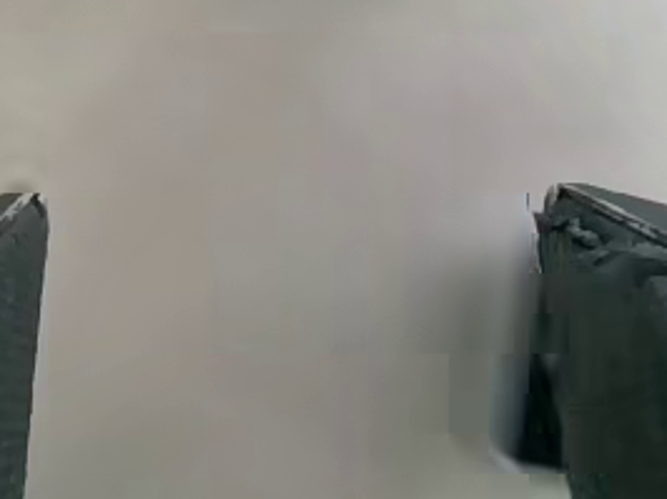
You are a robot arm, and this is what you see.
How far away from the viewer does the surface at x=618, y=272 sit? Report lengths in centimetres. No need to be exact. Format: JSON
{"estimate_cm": 9}
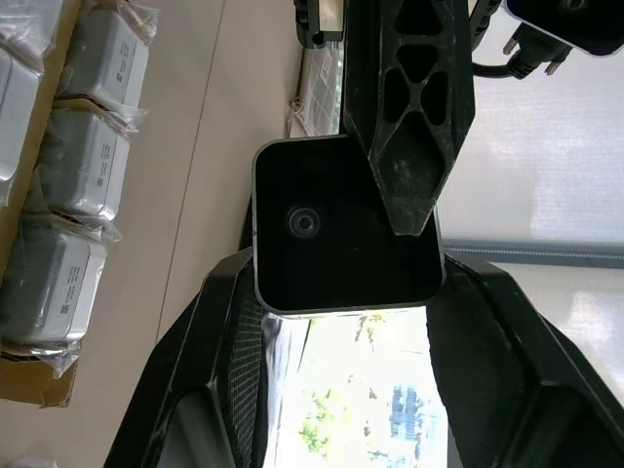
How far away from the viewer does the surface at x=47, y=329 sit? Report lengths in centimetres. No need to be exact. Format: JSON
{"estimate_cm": 14}
